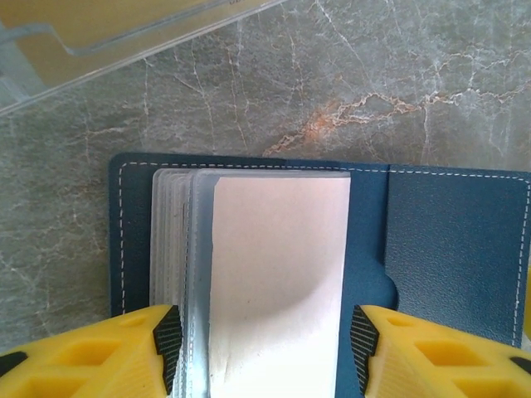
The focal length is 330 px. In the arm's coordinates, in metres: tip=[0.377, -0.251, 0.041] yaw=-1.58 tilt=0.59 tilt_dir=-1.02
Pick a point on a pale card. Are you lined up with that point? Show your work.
Pale card: at (277, 265)
Spot straight below the gripper: (259, 314)
Gap right in the image ≈ 0.007 m
Gap up in the image ≈ 0.015 m
Image right, in the arm's axes = (cos(yaw), sin(yaw)) = (cos(-1.58), sin(-1.58)) = (-0.009, -1.000)
Image up, in the arm's axes = (-sin(yaw), cos(yaw)) = (1.000, -0.009)
Move = gap right × image right + gap up × image up = 0.007 × (-0.009, -1.000) + 0.015 × (1.000, -0.009) = (0.015, -0.007) m
Target = tip + move = (0.377, -0.251) + (0.015, -0.007) = (0.392, -0.258) m
Length of the move = √(0.015² + (-0.007)²) = 0.017 m
Lined up (within 0.02 m)? 0.017 < 0.02, so yes
